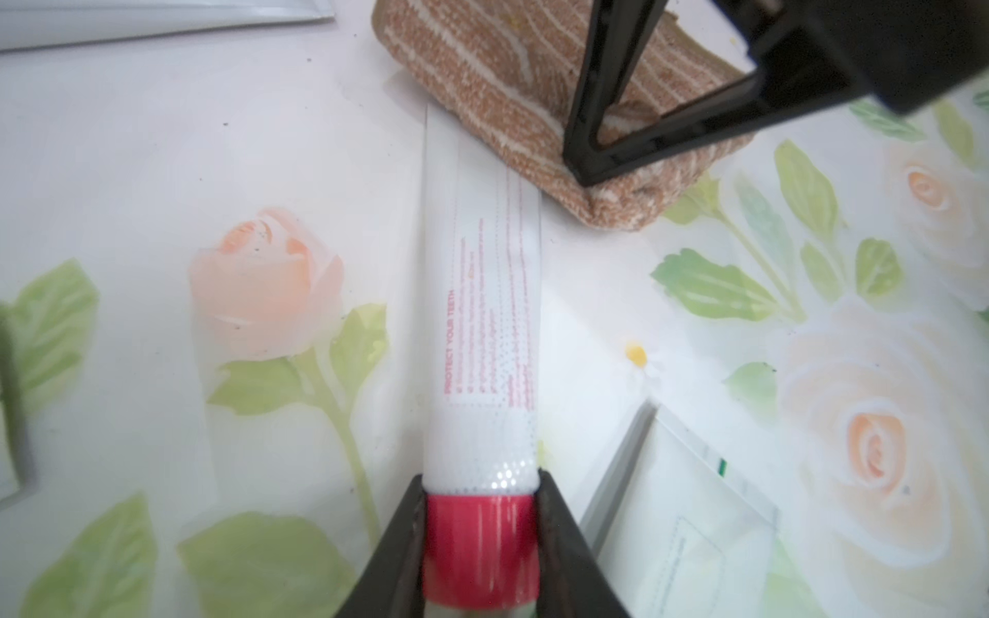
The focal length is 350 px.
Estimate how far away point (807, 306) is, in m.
0.143
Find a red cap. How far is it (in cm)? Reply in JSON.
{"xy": [482, 548], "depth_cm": 7.6}
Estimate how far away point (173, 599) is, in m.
0.081
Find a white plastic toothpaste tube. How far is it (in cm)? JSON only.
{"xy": [482, 202], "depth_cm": 12.3}
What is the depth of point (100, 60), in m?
0.124
